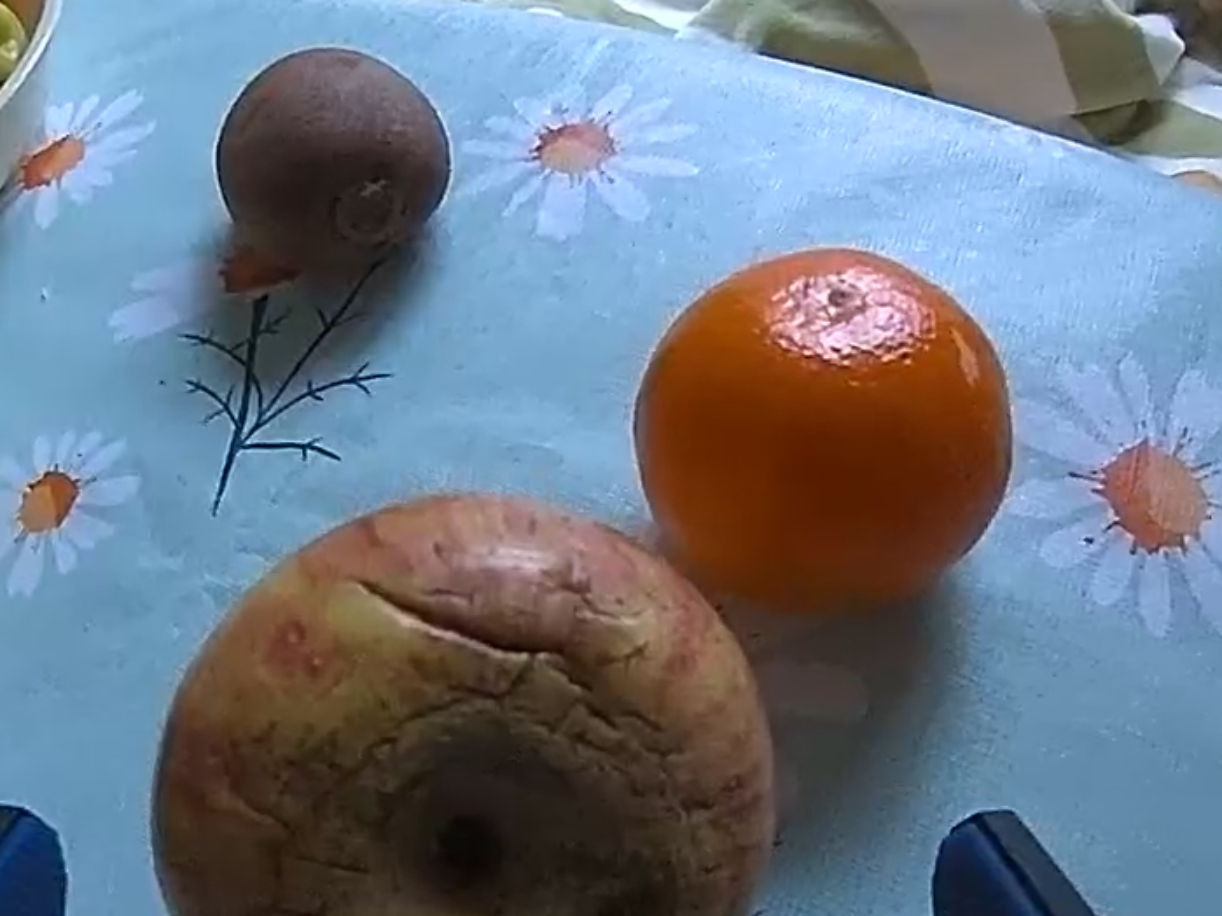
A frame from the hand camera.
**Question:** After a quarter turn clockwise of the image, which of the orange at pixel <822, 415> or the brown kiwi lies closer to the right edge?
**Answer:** the brown kiwi

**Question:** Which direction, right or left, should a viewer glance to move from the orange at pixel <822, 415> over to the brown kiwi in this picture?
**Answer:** left

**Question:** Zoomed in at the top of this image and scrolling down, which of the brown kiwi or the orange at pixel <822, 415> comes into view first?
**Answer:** the brown kiwi

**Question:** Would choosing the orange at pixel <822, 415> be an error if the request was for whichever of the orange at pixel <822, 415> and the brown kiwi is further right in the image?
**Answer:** no

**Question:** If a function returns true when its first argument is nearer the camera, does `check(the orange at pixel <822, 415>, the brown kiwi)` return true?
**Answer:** yes

